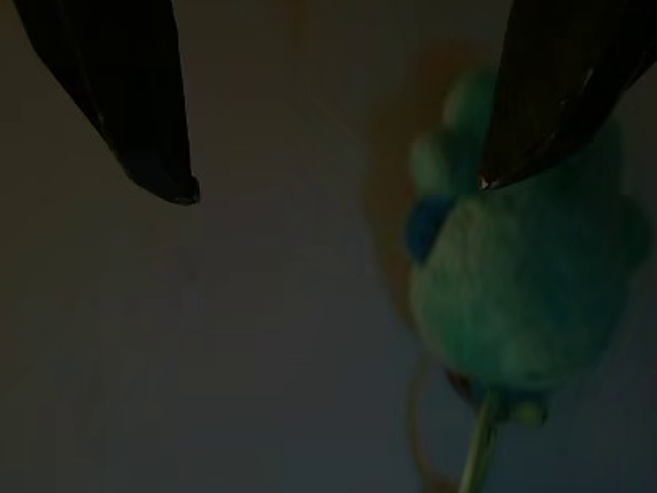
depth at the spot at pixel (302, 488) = 0.194 metres
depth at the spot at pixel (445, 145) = 0.188 metres
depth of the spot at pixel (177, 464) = 0.184 metres
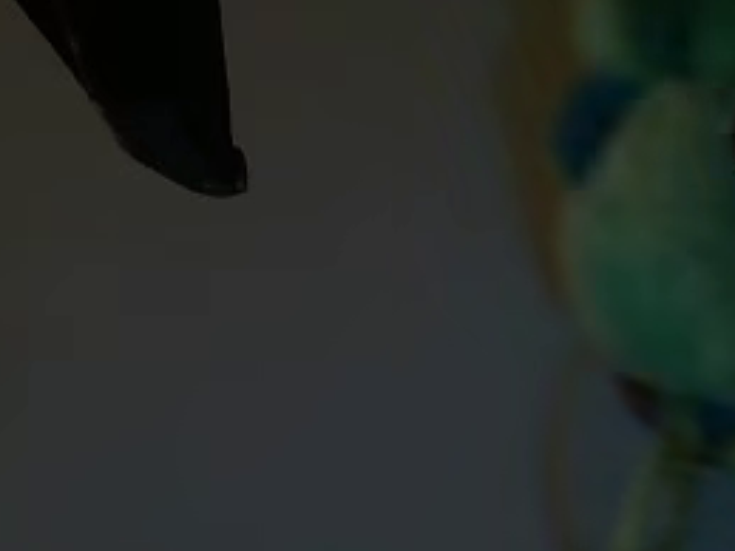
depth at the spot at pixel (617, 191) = 0.187 metres
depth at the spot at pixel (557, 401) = 0.218 metres
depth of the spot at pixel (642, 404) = 0.220 metres
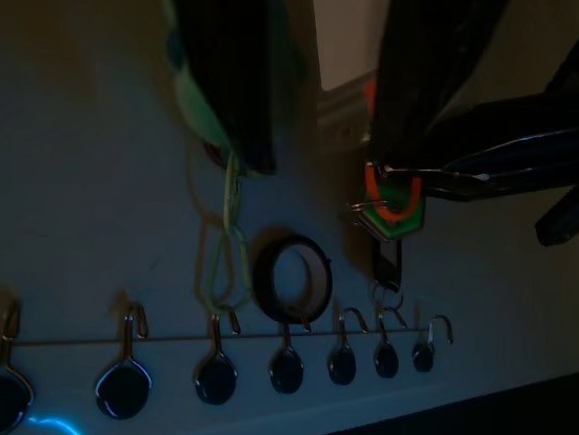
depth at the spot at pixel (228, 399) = 0.208 metres
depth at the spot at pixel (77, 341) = 0.169 metres
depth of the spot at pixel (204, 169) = 0.218 metres
